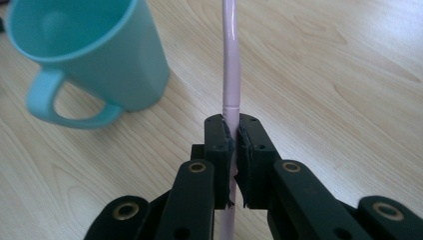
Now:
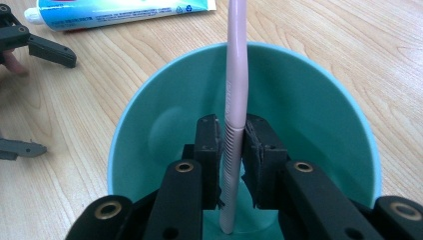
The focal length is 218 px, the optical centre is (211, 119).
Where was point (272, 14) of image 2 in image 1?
out of view
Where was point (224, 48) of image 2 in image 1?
moved
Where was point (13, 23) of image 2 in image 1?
out of view
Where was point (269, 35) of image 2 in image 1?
out of view
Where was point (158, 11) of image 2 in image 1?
out of view
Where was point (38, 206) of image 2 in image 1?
out of view
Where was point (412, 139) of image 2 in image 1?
[250, 44]
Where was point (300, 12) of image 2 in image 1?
out of view
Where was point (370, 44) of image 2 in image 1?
out of view
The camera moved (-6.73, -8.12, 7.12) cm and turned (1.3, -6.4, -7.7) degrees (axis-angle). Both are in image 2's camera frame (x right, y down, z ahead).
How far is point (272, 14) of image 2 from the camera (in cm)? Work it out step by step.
In image 1: out of view, so can't triangulate
Depth ≈ 21.8 cm
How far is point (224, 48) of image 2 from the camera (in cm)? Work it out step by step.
In image 1: it moved, so can't triangulate
Depth ≈ 7.6 cm
